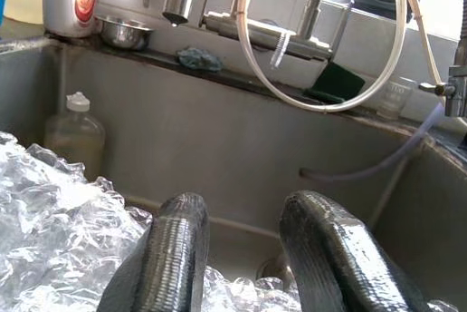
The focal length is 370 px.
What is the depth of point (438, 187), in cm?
45.4
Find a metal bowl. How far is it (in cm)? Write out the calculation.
Pixel: (119, 34)
Edges: (101, 29), (148, 38)
Size in pixels = sqrt((148 - 101)**2 + (38 - 29)**2) = 48 px
Actual size ~ 6.5 cm
Distance = focal length * actual size / size in pixels = 370 * 6.5 / 48 = 50.1 cm
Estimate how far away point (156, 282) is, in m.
0.061
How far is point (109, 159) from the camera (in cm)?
57.6
